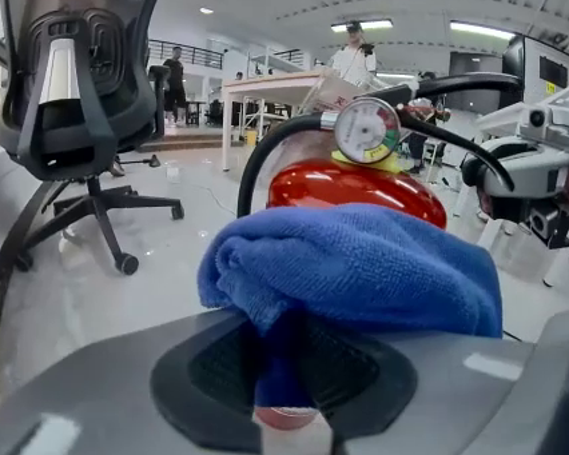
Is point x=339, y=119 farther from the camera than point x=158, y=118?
No
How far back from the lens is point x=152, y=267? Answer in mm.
~562 millimeters
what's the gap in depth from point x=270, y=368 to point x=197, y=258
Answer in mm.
~540 millimeters
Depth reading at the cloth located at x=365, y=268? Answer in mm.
~80 millimeters
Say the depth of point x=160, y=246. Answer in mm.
~661 millimeters
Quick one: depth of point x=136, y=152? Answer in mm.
~2264 millimeters
